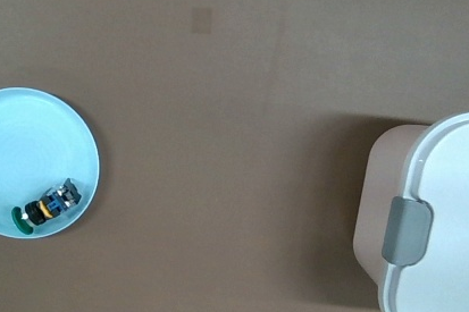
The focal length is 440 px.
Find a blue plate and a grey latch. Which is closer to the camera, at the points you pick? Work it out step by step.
Blue plate: pixel (17, 142), depth ~ 54.0 cm
Grey latch: pixel (411, 217), depth ~ 40.4 cm
Compare the depths: 40.4 < 54.0
Closer to the camera: grey latch
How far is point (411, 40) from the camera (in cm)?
52.9
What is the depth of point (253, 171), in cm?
55.4
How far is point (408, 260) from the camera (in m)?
0.410
